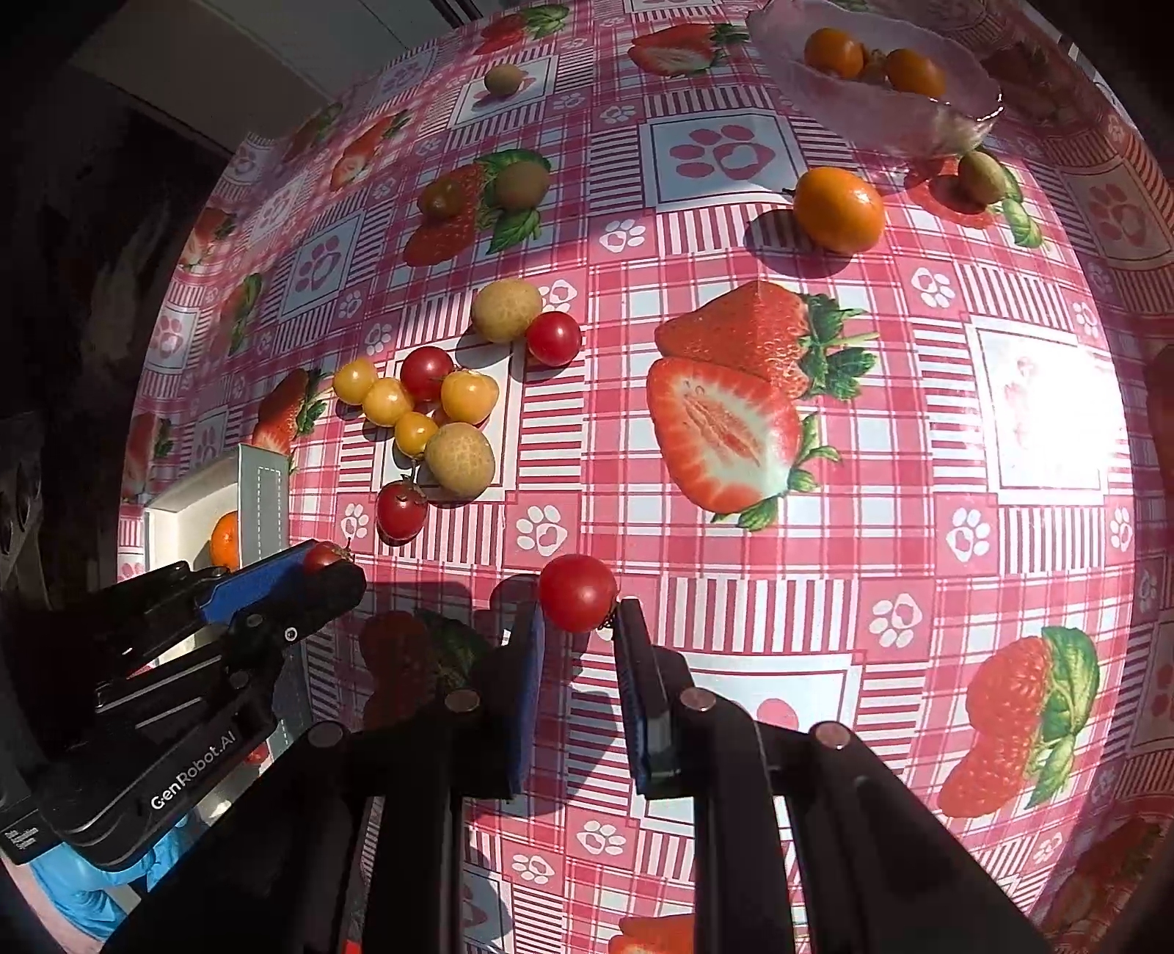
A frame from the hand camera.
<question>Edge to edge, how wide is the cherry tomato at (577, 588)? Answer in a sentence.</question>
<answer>To grasp the cherry tomato at (577, 588), the gripper must open about 2.1 cm.</answer>
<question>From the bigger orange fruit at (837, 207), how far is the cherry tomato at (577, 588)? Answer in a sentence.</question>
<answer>Measured point to point, the bigger orange fruit at (837, 207) and the cherry tomato at (577, 588) are 15.0 cm apart.</answer>
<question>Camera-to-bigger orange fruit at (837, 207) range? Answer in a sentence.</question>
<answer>The image puts the bigger orange fruit at (837, 207) at a depth of 10.9 cm.</answer>
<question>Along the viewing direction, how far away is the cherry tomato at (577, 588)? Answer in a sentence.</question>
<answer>In camera coordinates, the cherry tomato at (577, 588) has a depth of 11.7 cm.</answer>
